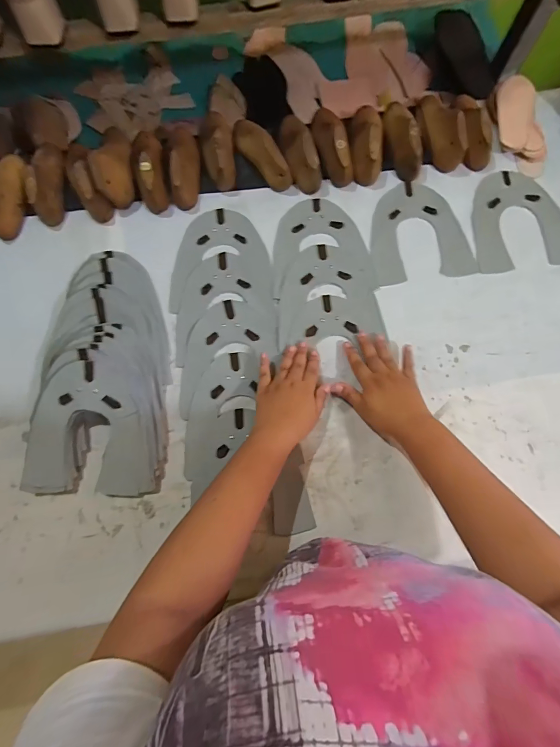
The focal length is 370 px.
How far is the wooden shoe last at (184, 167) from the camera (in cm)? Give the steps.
Edges: (183, 124), (185, 211)
True span ≈ 13.0 cm
Apparent span = √((185 - 183)² + (211 - 124)²) = 87 px
Distance from the camera = focal length × true span / apparent span = 370 × 13.0 / 87 = 55.3 cm
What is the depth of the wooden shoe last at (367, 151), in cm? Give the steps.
Edges: (365, 106), (365, 186)
True span ≈ 12.3 cm
Apparent span = 186 - 106 = 80 px
Distance from the camera = focal length × true span / apparent span = 370 × 12.3 / 80 = 56.9 cm
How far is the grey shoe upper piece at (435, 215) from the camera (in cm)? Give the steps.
Edges: (371, 259), (475, 259)
True span ≈ 15.7 cm
Apparent span = 475 - 371 = 104 px
Distance from the camera = focal length × true span / apparent span = 370 × 15.7 / 104 = 55.9 cm
